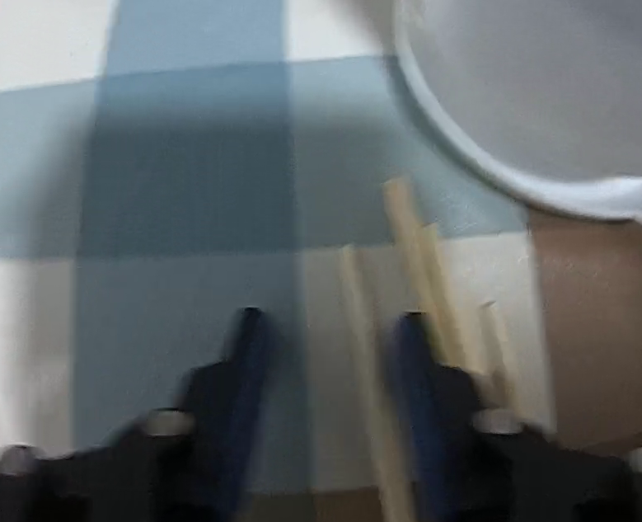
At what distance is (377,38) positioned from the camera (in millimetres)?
154

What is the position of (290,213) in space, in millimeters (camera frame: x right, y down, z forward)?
(-8, -13, 138)

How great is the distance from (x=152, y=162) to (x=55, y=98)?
0.047 m

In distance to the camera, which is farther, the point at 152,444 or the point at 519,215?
the point at 519,215

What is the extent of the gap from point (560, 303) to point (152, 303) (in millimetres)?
112

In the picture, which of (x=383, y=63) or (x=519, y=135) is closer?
(x=519, y=135)

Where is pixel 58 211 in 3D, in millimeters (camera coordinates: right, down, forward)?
(-78, -13, 137)

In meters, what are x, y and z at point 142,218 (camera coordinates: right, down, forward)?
(-0.050, -0.011, 0.137)

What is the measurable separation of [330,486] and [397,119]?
10.4cm

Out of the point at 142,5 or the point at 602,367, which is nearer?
the point at 602,367

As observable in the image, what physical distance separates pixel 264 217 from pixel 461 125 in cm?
5.8

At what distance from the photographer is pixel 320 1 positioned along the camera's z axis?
0.519 feet

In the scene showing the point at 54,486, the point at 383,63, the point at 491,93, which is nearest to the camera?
the point at 54,486

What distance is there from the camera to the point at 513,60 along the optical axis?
9.5cm

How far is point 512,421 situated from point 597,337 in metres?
0.064

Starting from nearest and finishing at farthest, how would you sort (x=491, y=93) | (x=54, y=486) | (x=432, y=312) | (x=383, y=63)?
(x=54, y=486), (x=491, y=93), (x=432, y=312), (x=383, y=63)

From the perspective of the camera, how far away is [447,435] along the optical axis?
0.082 metres

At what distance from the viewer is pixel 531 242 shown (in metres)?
0.136

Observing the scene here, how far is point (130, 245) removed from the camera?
0.443ft

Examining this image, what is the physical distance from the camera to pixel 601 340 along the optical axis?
128 millimetres

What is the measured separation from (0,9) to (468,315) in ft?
0.681

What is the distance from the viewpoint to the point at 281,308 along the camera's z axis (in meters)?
0.131

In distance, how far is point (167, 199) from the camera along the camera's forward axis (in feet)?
0.455
